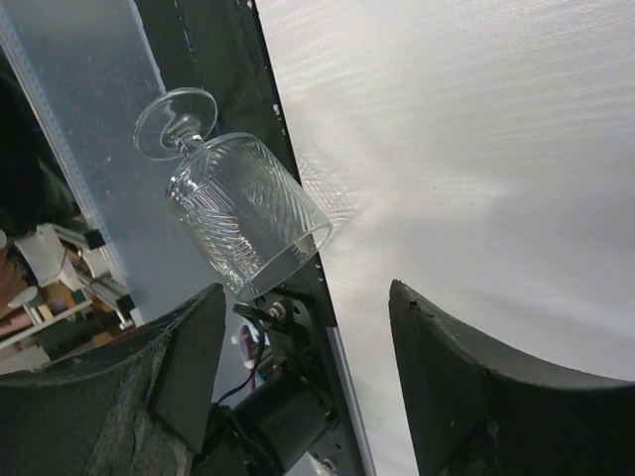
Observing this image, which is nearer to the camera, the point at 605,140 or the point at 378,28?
the point at 605,140

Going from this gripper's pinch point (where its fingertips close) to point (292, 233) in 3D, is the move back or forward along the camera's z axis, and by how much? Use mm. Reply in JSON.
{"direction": "forward", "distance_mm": 52}

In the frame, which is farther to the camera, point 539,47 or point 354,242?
point 354,242

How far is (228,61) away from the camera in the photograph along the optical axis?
0.747 feet

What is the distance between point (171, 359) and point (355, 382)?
0.220 metres

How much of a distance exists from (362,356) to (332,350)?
31mm

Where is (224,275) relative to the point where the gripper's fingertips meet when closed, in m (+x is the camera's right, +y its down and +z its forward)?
(-0.045, -0.002, 0.057)

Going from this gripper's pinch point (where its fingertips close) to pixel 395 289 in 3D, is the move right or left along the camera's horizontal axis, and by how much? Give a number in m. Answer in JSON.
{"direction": "right", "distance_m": 0.032}

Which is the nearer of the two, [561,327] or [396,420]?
[561,327]

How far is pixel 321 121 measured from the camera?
0.202 meters

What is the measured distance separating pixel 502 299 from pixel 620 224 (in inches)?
2.24

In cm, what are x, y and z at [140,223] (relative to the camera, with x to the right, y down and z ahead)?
(-21.4, -2.1, 46.9)

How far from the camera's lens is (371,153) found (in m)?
0.188

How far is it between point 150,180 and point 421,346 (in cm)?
35.3

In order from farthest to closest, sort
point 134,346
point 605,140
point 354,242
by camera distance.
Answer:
point 354,242 > point 605,140 > point 134,346

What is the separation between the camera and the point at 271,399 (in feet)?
0.955

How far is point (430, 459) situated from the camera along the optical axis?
3.89 inches

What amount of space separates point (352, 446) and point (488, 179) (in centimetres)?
26.6

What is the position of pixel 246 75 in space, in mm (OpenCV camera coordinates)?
(-41, -96, 224)

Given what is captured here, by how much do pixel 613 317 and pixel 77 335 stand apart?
4758 millimetres

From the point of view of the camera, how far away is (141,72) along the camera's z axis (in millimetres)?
304

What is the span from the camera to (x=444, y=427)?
8.8cm

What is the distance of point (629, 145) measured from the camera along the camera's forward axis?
118mm

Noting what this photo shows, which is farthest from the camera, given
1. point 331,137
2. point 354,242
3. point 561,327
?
point 354,242

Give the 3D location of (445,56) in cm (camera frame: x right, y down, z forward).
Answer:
(4.8, -6.9, 14.4)

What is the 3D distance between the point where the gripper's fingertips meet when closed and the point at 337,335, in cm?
13.9

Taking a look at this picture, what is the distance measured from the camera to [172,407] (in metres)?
0.092
